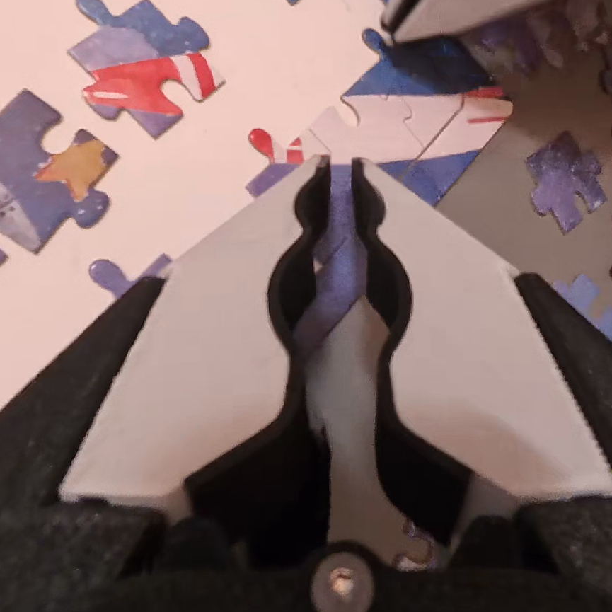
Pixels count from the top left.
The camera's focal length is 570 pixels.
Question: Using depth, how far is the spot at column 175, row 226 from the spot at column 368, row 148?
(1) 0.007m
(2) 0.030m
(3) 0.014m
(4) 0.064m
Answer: 4

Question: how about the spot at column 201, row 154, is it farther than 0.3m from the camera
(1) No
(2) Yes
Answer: 1

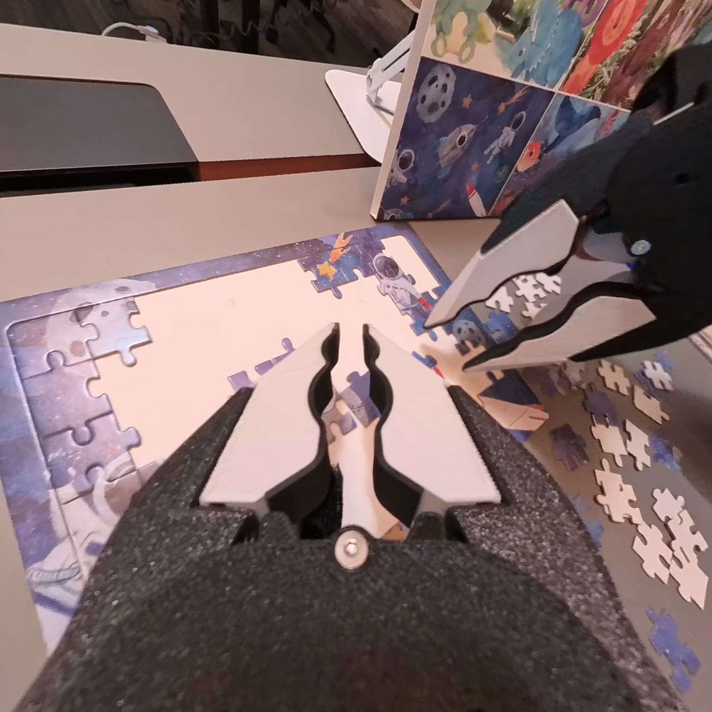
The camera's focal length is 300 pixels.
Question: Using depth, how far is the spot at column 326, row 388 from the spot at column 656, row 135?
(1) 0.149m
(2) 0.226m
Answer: 1

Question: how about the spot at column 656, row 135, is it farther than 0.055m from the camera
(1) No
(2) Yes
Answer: 2

